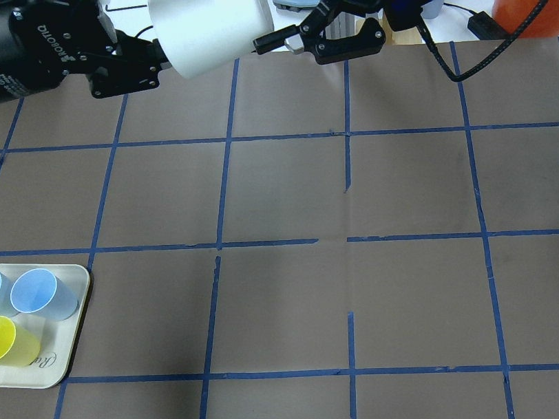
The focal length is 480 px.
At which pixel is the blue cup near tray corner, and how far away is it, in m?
(37, 291), 0.831 m
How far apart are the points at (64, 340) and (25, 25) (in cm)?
63.4
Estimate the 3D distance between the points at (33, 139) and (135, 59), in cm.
78.9
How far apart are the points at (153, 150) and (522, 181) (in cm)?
73.8
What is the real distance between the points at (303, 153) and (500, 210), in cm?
39.8
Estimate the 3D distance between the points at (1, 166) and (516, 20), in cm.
116.6
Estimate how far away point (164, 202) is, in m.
0.941
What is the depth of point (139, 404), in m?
0.779
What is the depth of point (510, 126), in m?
0.966
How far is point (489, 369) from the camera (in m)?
0.774
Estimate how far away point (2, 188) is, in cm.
98.0
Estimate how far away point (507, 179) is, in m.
0.917
